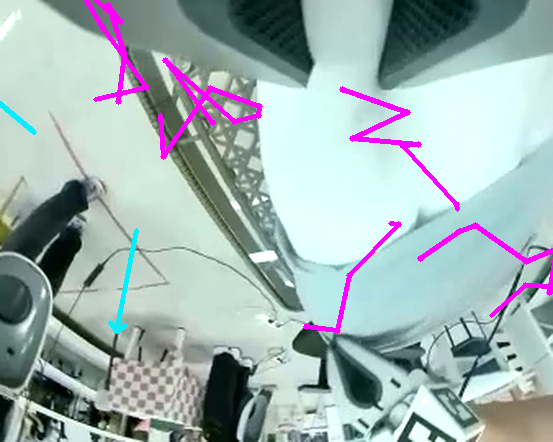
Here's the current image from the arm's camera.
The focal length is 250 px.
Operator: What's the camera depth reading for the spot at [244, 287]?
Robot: 1.731 meters.
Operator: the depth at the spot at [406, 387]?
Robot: 0.211 meters.
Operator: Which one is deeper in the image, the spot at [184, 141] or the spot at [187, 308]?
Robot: The spot at [187, 308].
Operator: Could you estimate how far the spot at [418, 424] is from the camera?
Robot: 0.168 meters.
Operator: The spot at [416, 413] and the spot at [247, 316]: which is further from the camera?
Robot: The spot at [247, 316].
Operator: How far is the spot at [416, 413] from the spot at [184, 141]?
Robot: 0.427 meters.
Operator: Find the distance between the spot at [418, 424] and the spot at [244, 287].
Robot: 1.621 meters.
